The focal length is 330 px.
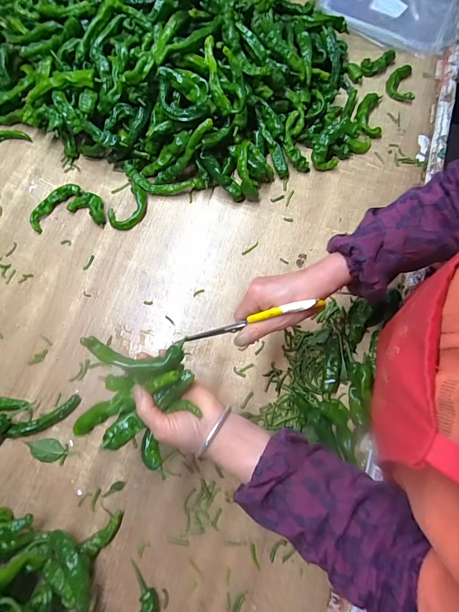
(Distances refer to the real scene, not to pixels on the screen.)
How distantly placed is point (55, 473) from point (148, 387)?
0.785 ft

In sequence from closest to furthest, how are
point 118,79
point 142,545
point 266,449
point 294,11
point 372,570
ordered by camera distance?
point 372,570, point 266,449, point 142,545, point 118,79, point 294,11

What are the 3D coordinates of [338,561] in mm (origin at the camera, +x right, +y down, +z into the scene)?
(95, 223, 318)

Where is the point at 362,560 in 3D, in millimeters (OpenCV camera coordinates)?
(115, 218, 314)

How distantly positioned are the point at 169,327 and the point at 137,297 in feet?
0.255

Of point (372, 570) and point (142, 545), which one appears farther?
point (142, 545)

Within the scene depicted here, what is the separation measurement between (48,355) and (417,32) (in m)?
1.009

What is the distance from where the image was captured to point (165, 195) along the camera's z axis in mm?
597

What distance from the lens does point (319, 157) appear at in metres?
0.597

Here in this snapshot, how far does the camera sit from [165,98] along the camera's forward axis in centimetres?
51.6

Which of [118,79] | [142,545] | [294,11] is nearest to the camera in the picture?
[142,545]

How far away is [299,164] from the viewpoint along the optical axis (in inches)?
23.57

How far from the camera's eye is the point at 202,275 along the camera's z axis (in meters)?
0.567

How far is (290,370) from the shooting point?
531 millimetres

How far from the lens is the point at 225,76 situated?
1.816 feet

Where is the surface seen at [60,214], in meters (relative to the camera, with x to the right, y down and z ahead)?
(-0.310, -0.172, 0.596)

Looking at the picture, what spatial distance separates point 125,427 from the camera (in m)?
0.380

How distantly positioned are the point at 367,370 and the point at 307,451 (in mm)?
181

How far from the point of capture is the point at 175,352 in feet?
1.271

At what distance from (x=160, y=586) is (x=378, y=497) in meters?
0.323

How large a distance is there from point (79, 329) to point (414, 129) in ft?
2.388

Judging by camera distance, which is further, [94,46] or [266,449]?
[94,46]
